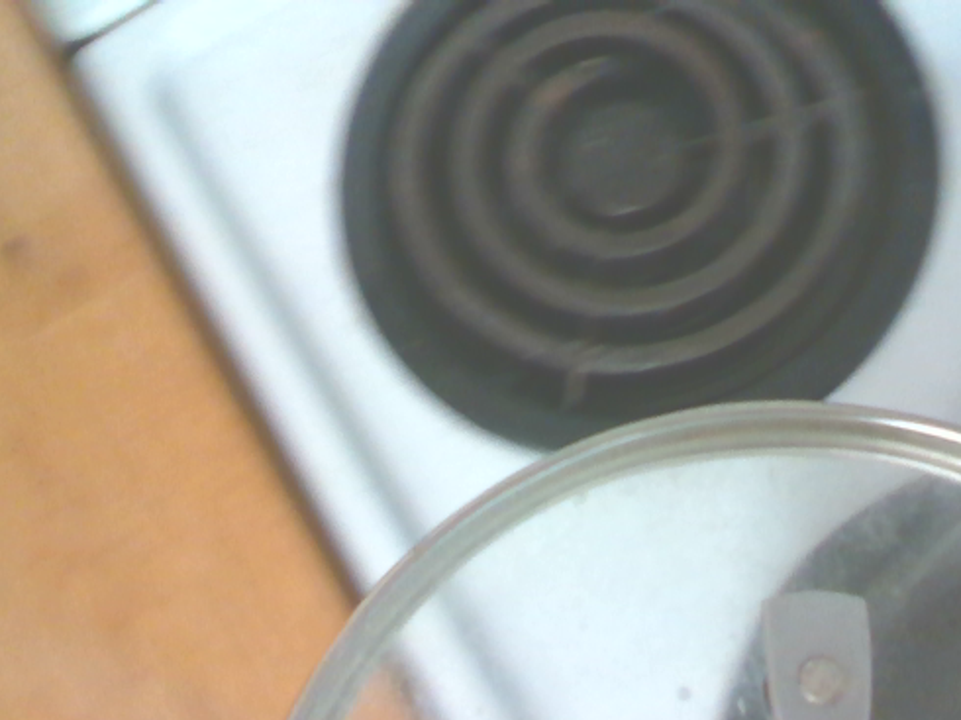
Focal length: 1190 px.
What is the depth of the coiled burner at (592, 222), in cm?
35.3
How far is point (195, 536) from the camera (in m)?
0.342
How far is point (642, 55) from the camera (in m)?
0.362
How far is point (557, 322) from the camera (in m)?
0.347
